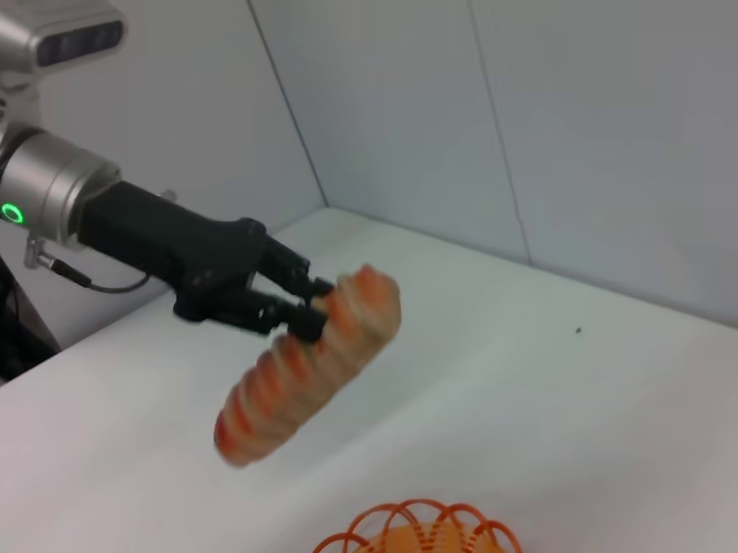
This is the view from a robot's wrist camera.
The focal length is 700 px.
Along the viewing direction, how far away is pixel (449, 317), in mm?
~641 mm

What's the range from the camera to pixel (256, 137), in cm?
~93.0 cm

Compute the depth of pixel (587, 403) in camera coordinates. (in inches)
~19.1 in

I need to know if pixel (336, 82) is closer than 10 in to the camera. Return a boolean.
False

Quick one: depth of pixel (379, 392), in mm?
~578 mm

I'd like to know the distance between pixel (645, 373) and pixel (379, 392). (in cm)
~20.6 cm

